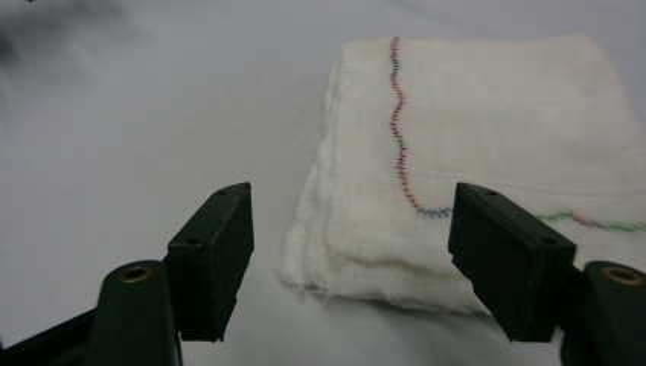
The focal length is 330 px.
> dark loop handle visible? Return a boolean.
false
> Estimate the camera's range to the cloth at (x=488, y=153). Give it in inches. Leave out the unit. If it isn't there, say "skip".
5.6
> Depth reading at the spot at (x=570, y=80)? Give it in inches. Leave out the unit.
6.3
